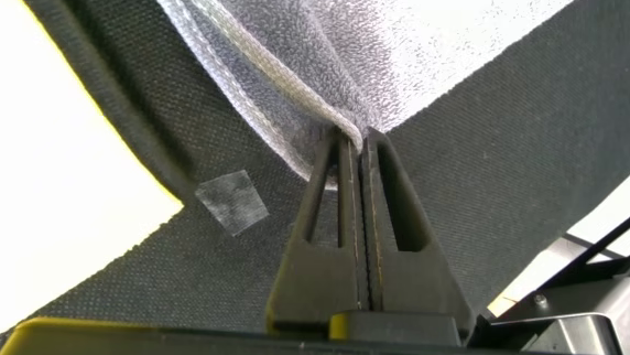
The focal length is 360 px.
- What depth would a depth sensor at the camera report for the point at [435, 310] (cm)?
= 7.7
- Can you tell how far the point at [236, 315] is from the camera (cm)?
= 14.8
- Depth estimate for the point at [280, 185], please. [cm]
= 14.1
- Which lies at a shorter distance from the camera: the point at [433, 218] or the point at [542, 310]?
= point at [433, 218]
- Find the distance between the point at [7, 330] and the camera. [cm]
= 10.4
